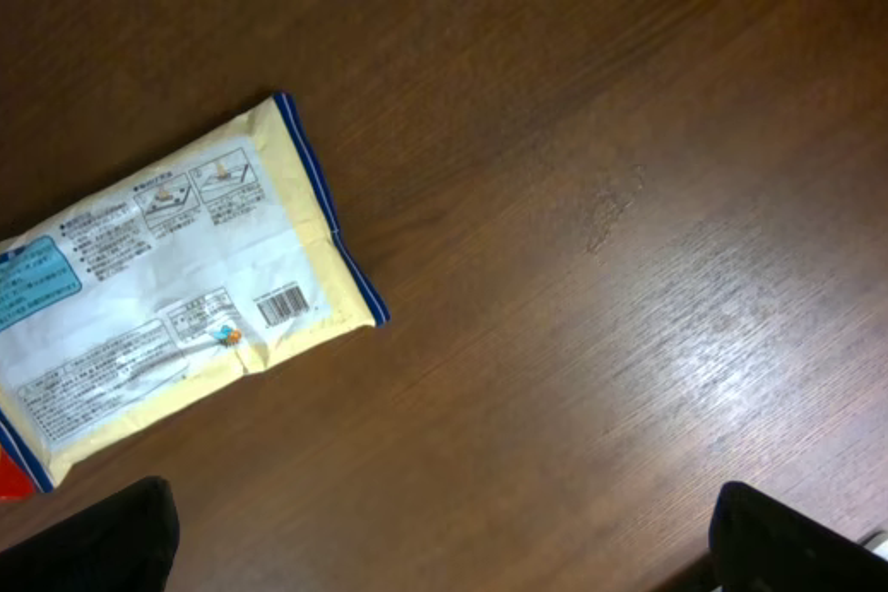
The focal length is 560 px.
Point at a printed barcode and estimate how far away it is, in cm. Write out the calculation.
Pixel: (281, 305)
Edge pixels: (264, 314), (302, 295)
Apparent span = √((302 − 264)² + (314 − 295)²) = 42 px
Actual span ≈ 2.4 cm
Distance from the camera = focal length × actual span / apparent span = 560 × 2.4 / 42 = 32.0 cm
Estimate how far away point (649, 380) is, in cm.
36.5
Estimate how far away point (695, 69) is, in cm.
32.7
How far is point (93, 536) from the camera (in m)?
0.07
